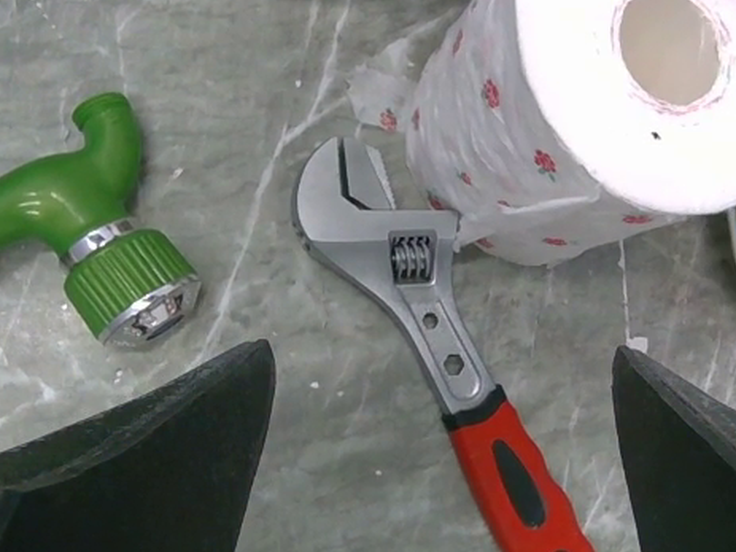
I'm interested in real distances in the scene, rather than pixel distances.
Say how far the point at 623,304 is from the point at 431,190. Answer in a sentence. The point at 623,304 and the point at 431,190 sit about 113 millimeters from each other.
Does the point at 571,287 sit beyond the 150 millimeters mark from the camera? yes
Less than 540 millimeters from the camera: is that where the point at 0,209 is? yes
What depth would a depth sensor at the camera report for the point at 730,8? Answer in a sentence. Relative to the camera, the point at 730,8 sits at a depth of 213 millimeters.
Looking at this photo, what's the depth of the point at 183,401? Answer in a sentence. Relative to the camera, the point at 183,401 sits at a depth of 109 millimeters.
